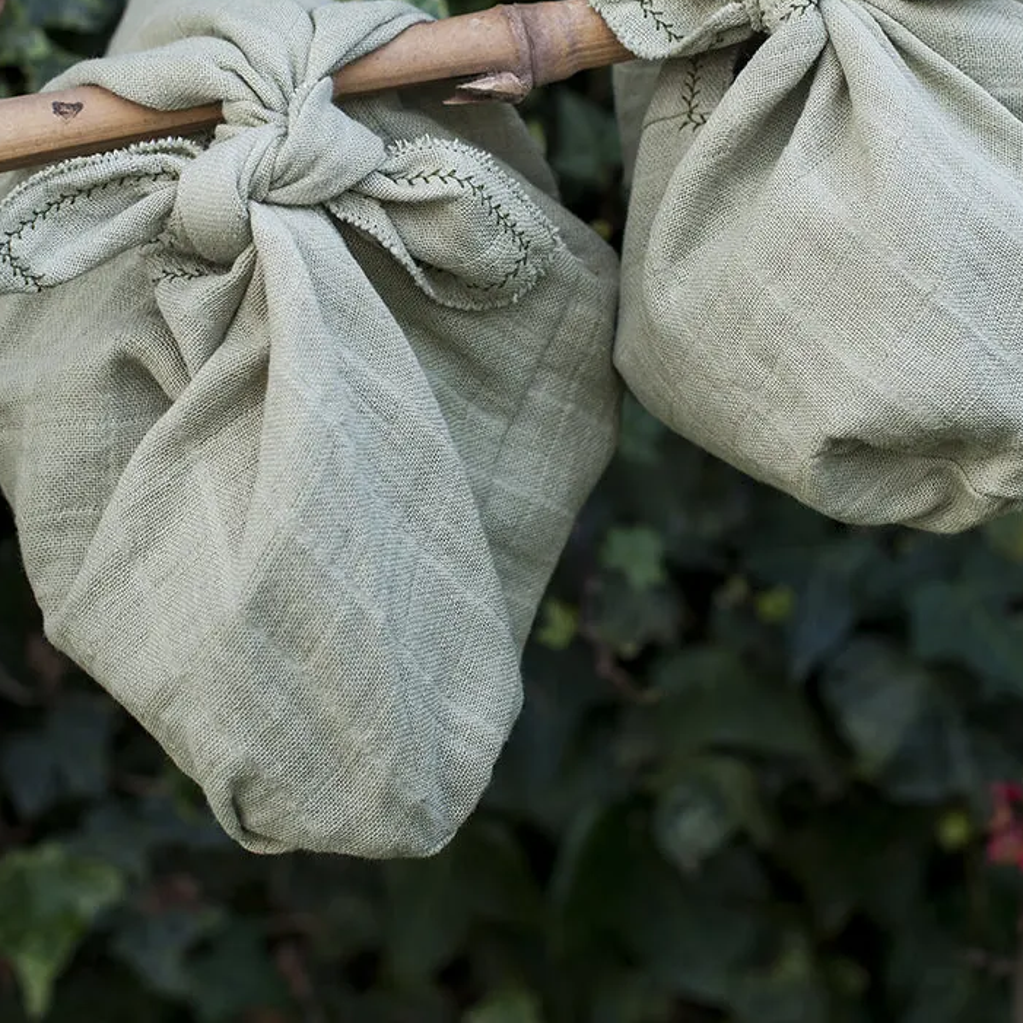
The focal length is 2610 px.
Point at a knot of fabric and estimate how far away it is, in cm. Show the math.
Position in the image: (267, 162)
Opposite edges: (18, 184), (517, 180)
Size in pixels = sqrt((517 - 18)^2 + (184 - 180)^2) = 499 px
Physical size: about 13.2 cm
Depth = focal length * physical size / size in pixels = 2610 * 13.2 / 499 = 69.0 cm
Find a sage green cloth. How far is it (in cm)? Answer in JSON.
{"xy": [298, 410], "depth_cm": 65.6}
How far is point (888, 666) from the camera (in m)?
1.166
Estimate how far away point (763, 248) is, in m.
0.690
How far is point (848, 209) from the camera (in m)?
0.680
